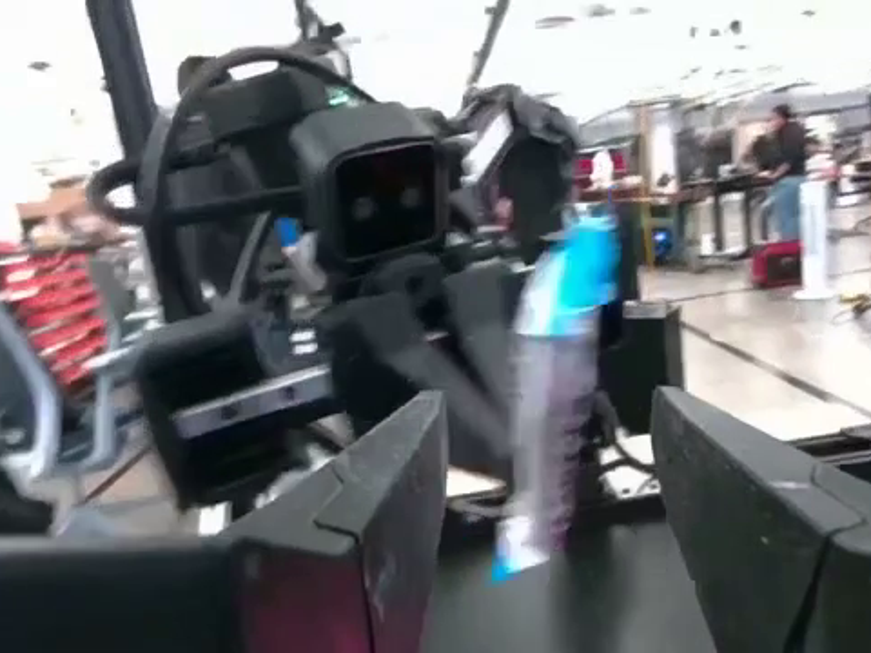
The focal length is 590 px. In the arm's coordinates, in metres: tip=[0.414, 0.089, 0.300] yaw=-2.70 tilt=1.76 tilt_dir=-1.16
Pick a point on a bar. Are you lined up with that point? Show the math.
Bar: at (545, 380)
Spot straight below the gripper: (546, 422)
Gap right in the picture ~ 0.001 m
Gap up in the picture ~ 0.004 m
Picture right, in the arm's axes = (cos(yaw), sin(yaw)) = (cos(-2.70), sin(-2.70)) = (-0.904, -0.427)
Picture up, in the arm's axes = (-sin(yaw), cos(yaw)) = (0.427, -0.904)
Move = gap right * picture right + gap up * picture up = 0.001 * (-0.904, -0.427) + 0.004 * (0.427, -0.904) = (0.001, -0.004) m
New position = tip + move = (0.414, 0.089) + (0.001, -0.004) = (0.415, 0.085) m
Length of the move = sqrt(0.001**2 + (-0.004)**2) = 0.004 m
Lined up (within 0.02 m)? 0.004 < 0.02, so yes
